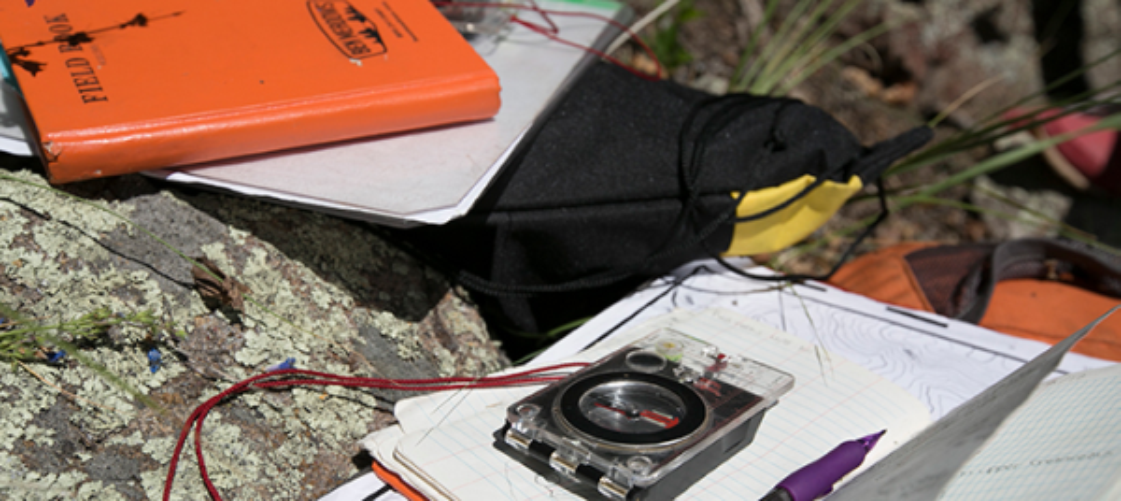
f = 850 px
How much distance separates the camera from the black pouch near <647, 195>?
Roughly 35.1 centimeters.
